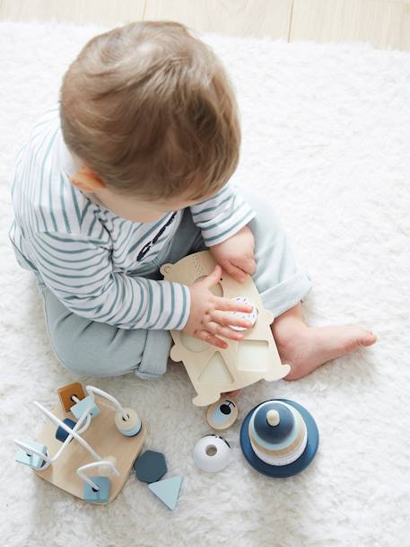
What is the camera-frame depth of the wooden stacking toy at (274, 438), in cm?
86.5
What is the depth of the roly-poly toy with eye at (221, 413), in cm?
92.7
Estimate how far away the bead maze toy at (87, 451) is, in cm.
89.6
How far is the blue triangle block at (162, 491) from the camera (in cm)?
89.2
